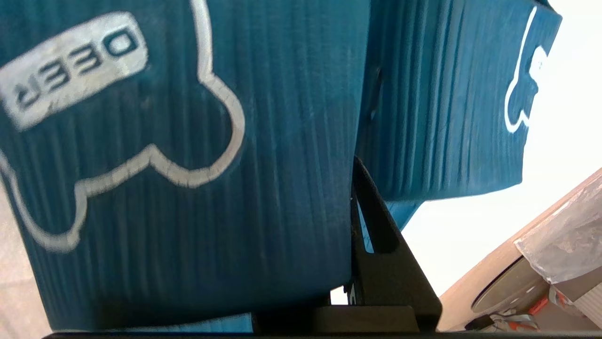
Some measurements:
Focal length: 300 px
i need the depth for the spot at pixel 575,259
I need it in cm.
58.0

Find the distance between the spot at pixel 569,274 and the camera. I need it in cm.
59.1

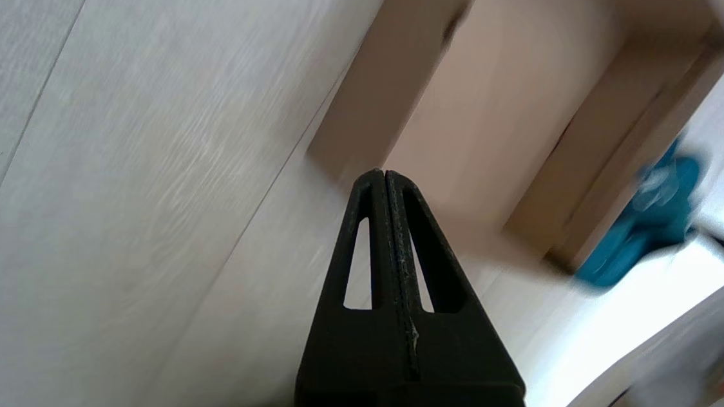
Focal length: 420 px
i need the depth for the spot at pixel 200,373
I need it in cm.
44.8

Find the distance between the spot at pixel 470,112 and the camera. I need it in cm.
46.4

